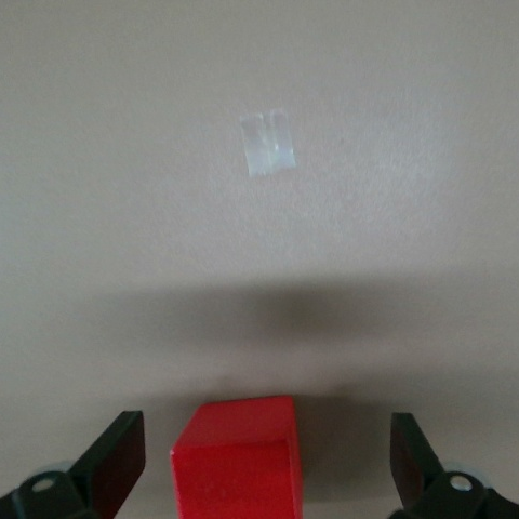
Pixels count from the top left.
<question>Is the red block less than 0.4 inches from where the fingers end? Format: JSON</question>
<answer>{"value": false}</answer>
